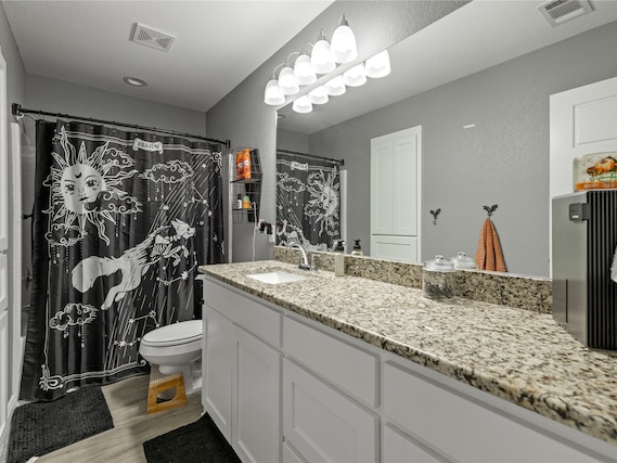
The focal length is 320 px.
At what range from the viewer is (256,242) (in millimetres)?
2514

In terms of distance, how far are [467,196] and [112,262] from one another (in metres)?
2.41

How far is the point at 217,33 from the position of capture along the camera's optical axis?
6.66 ft

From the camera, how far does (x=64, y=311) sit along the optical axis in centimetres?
222

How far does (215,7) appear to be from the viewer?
5.90 ft

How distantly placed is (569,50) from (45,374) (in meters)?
3.17

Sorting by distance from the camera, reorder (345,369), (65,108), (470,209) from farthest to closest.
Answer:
(65,108) > (470,209) > (345,369)

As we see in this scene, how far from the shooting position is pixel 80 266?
89.5 inches

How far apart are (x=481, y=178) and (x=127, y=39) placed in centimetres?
230

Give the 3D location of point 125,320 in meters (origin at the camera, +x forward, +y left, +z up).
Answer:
(2.44, 1.40, -0.68)

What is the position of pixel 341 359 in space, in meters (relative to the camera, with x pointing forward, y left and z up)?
(0.90, -0.09, -0.36)

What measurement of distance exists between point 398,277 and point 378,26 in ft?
4.00

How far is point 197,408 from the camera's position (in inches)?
81.5

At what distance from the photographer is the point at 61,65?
2387mm

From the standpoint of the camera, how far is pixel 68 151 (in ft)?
7.29

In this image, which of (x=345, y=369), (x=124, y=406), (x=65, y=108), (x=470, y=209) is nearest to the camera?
(x=345, y=369)

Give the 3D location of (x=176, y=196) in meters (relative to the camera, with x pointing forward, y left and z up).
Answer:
(2.64, 1.09, 0.29)

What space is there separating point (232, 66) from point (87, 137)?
117cm

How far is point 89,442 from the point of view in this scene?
174 centimetres

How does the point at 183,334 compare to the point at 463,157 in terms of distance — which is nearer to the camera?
the point at 463,157

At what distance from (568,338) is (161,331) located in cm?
231

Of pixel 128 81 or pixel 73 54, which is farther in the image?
pixel 128 81

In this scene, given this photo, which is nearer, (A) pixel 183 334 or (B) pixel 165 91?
(A) pixel 183 334
